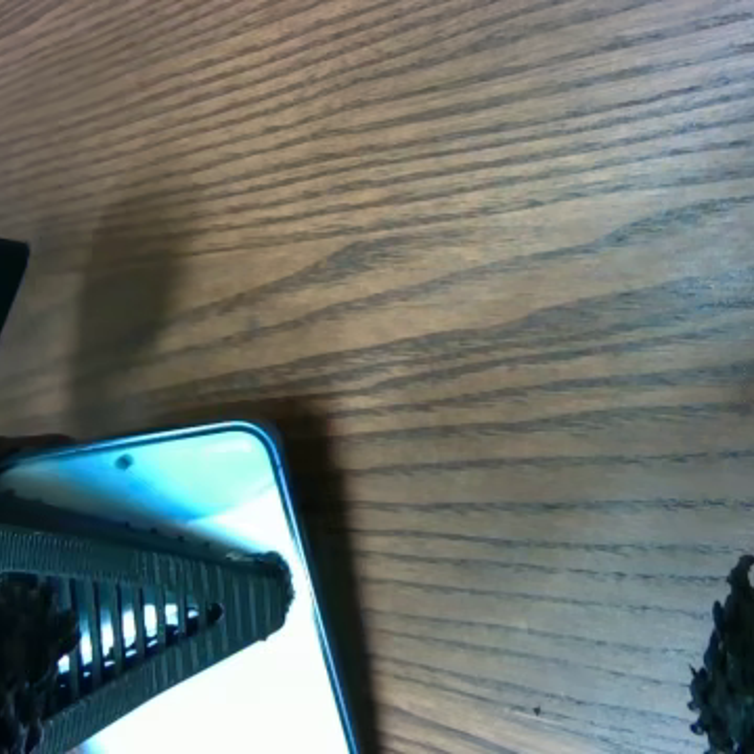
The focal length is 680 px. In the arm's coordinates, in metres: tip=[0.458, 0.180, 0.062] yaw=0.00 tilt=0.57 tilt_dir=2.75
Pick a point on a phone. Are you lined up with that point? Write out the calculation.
Phone: at (191, 482)
Spot straight below the gripper: (545, 472)
Gap right in the picture ≈ -0.088 m
Gap up in the picture ≈ -0.013 m
Picture right, in the arm's axes = (cos(yaw), sin(yaw)) = (cos(0.00), sin(0.00)) = (1.000, 0.000)
Picture up, in the arm's axes = (-sin(yaw), cos(yaw)) = (0.000, 1.000)
Move = gap right × picture right + gap up × picture up = -0.088 × (1.000, 0.000) + (-0.013) × (0.000, 1.000) = (-0.088, -0.013) m
Goal = tip + move = (0.458, 0.180) + (-0.088, -0.013) = (0.370, 0.167) m
Length of the move = √((-0.088)² + (-0.013)²) = 0.089 m
Lined up (within 0.02 m)? 0.089 ≥ 0.02, so no
